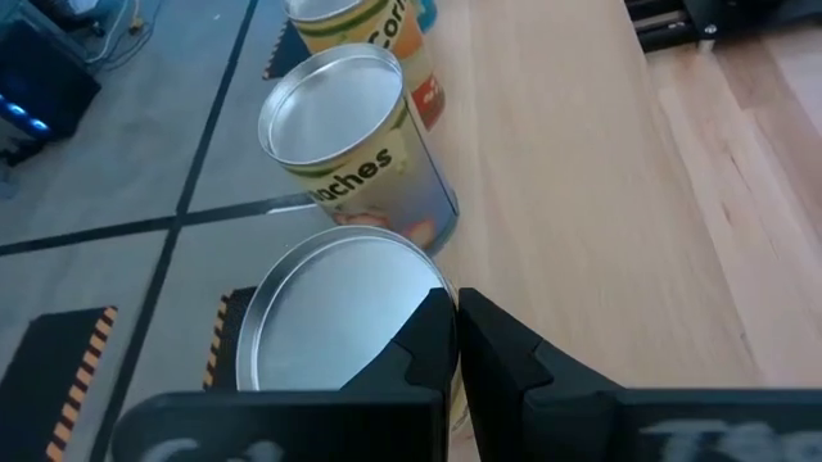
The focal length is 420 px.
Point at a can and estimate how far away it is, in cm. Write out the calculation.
Pixel: (338, 132)
Opposite edges: (302, 184), (419, 133)
Size in pixels = √((419 − 302)² + (184 − 133)²) = 128 px
True size ≈ 5.1 cm
Distance = focal length × true size / size in pixels = 420 × 5.1 / 128 = 16.7 cm
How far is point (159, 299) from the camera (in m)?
1.61
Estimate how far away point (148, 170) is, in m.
2.05
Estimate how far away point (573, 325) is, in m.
0.18
